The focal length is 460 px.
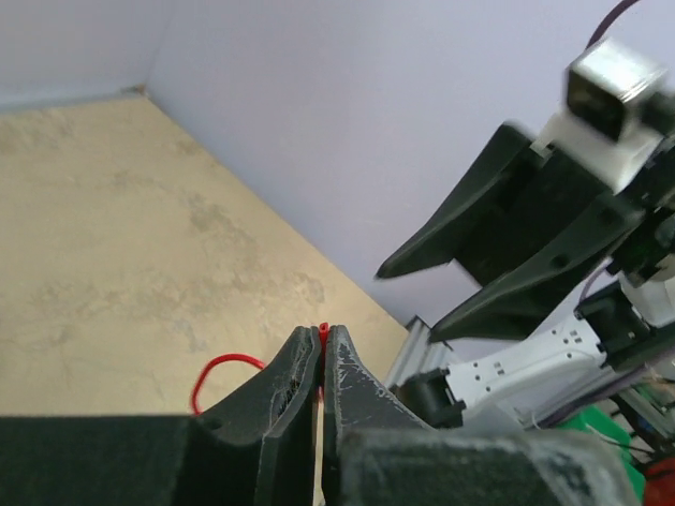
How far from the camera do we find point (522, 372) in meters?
0.556

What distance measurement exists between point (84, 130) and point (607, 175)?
0.779 m

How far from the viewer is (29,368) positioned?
480 millimetres

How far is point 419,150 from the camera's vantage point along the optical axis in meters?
0.784

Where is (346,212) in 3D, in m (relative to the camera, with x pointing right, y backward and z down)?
(0.017, -0.883, -0.077)

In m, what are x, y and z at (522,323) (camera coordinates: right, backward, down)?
(0.112, -0.275, 0.043)

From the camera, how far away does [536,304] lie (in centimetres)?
26.1

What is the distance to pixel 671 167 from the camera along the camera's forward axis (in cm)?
27.8

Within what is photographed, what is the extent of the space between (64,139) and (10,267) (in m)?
0.272

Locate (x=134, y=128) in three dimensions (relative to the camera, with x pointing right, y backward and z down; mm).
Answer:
(-366, -840, -226)

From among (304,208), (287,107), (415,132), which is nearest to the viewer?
(415,132)

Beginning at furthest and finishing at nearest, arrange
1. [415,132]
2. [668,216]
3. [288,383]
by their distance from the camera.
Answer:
1. [415,132]
2. [668,216]
3. [288,383]

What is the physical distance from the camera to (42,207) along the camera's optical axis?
0.619 m

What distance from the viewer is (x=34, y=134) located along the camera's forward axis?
699 mm

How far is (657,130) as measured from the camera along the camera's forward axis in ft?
0.763

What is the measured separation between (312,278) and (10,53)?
566mm

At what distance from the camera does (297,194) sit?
0.911 meters

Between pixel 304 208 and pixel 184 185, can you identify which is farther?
pixel 304 208

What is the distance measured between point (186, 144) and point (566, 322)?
728mm

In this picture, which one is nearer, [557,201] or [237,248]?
[557,201]

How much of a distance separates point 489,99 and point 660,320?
39.6cm

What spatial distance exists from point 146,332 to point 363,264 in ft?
1.458

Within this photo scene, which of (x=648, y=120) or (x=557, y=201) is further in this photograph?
(x=557, y=201)
